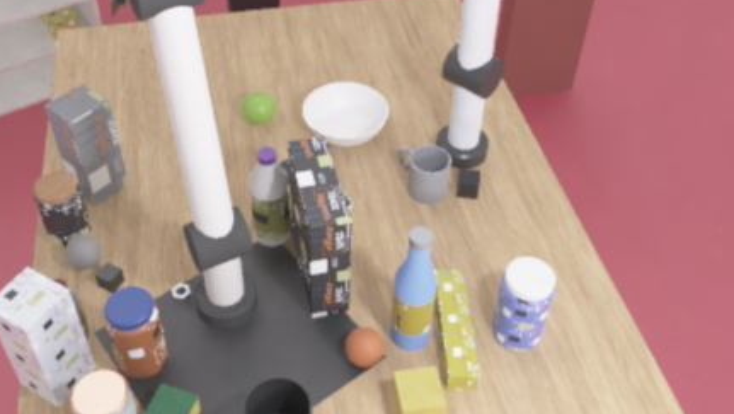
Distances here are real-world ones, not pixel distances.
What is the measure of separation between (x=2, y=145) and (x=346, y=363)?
192.1cm

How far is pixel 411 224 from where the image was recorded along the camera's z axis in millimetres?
1426

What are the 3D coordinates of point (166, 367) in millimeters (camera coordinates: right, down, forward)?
(-295, 234, 1222)

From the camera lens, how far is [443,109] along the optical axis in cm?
163.3

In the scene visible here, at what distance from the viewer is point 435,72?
1.714 m

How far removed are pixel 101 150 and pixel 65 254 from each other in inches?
7.24

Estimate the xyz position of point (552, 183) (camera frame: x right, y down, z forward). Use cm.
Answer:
(33.7, -4.4, 150.3)

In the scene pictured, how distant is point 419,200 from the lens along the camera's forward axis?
1455mm

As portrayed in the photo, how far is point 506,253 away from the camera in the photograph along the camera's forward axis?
4.559 ft

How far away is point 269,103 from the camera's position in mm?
1554

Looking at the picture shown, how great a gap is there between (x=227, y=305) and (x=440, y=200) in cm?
43.0

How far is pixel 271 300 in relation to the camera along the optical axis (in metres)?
1.308

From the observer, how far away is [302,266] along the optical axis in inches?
51.81

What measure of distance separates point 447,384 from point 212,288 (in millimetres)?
370

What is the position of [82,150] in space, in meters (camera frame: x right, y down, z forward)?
(-0.468, -0.092, 1.334)

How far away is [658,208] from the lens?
258.5 cm
